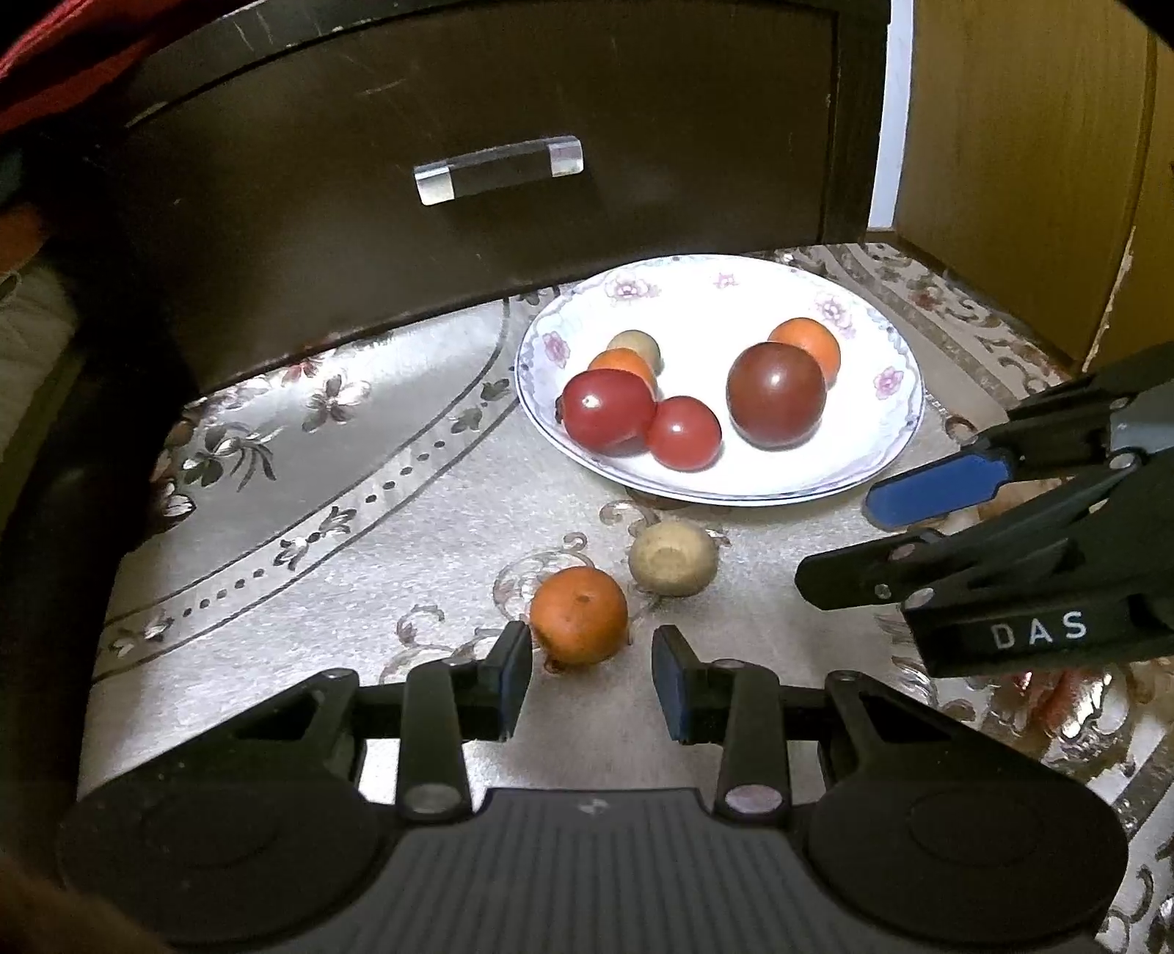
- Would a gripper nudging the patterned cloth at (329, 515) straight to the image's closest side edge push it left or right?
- left
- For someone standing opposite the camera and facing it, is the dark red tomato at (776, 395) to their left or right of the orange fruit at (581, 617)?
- left
